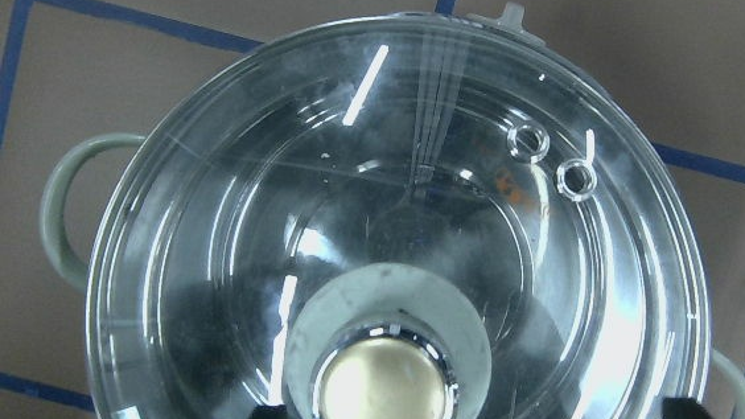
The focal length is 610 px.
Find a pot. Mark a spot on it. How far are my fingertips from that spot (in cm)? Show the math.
Where the fingertips would meet: pixel (471, 414), depth: about 16.0 cm
Pot: pixel (432, 331), depth: about 18.5 cm
Ahead = object depth - fingertip depth = 18.5 - 16.0 = 2.5 cm
Right of the fingertips: about -1.0 cm
Down from the fingertips: about -1.6 cm
Total distance = sqrt(ahead^2 + right^2 + down^2) = sqrt(2.5^2 + (-1.0)^2 + (-1.6)^2) = 3.1 cm
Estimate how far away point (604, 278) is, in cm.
26.2
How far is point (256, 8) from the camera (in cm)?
35.5
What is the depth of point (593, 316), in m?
0.268
